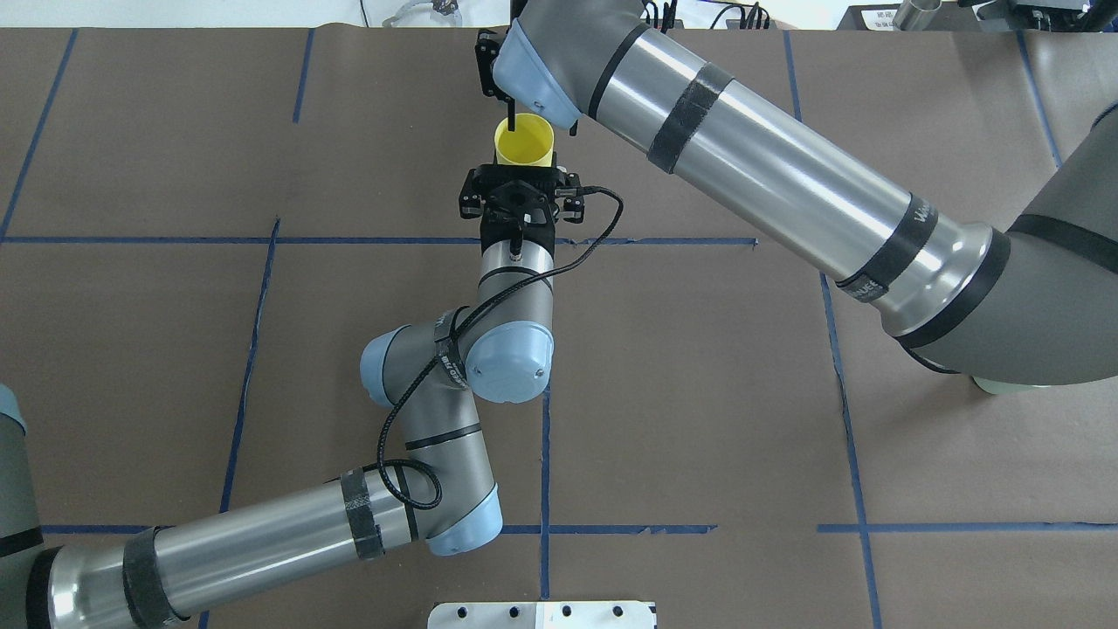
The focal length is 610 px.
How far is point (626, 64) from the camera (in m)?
0.415
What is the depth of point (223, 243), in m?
0.892
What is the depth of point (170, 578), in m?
0.484
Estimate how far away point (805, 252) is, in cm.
43.2
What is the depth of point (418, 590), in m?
0.732
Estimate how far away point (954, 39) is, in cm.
103.7
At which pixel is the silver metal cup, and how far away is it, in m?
(911, 15), 1.077 m
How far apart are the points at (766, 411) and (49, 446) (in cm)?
93.2
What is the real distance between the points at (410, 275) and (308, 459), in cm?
28.3
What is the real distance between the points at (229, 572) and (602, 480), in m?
0.428
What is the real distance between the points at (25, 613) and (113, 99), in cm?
84.8
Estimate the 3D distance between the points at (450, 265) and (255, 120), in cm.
41.2
